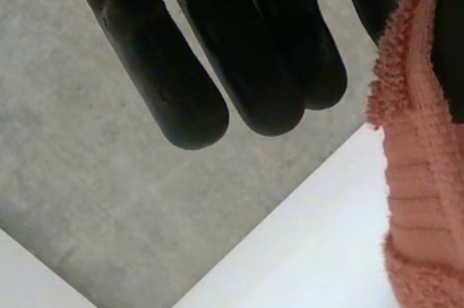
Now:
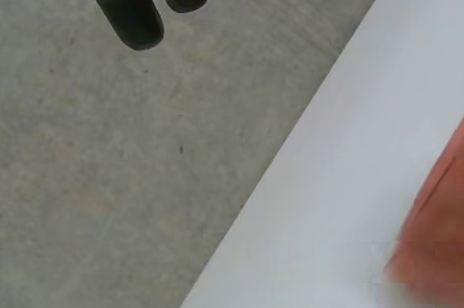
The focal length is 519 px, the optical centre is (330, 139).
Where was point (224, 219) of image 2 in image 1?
[312, 160]
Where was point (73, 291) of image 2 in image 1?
[166, 188]
